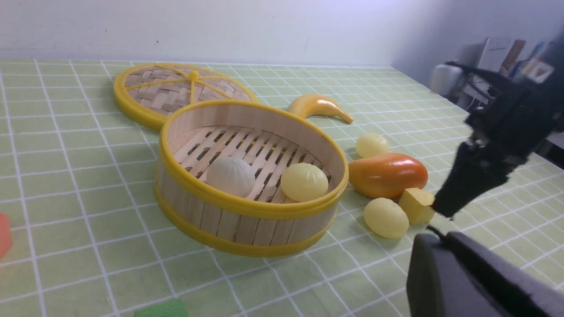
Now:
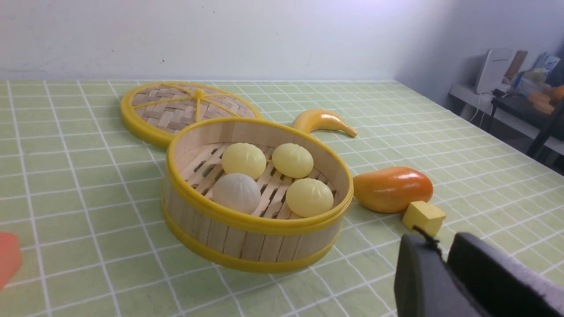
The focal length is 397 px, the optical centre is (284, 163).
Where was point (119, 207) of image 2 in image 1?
[111, 189]
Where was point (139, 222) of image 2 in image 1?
[132, 204]
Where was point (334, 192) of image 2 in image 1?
[329, 177]
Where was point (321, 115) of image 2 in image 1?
[318, 100]
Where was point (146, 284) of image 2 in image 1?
[138, 266]
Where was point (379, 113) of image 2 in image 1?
[376, 99]
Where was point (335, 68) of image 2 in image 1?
[333, 53]
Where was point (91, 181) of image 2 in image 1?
[83, 162]
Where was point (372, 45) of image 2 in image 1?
[370, 30]
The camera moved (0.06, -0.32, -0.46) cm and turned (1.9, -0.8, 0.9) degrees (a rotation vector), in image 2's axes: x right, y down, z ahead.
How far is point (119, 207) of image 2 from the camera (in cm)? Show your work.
In image 1: (111, 189)
Lens distortion: small
With the camera's turn undone = (111, 189) rotated by (-1.9, 0.8, -0.9) degrees = (118, 205)
Disparity in y = 205 - 207 = -2 px, too small to triangulate
Depth ~ 43.3 cm
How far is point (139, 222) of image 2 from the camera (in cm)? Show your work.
In image 1: (132, 204)
Lens distortion: small
With the camera's turn undone = (132, 204) rotated by (-1.9, 0.8, -0.9) degrees = (138, 219)
Disparity in y = 219 - 222 = -3 px, too small to triangulate
Depth ~ 42.2 cm
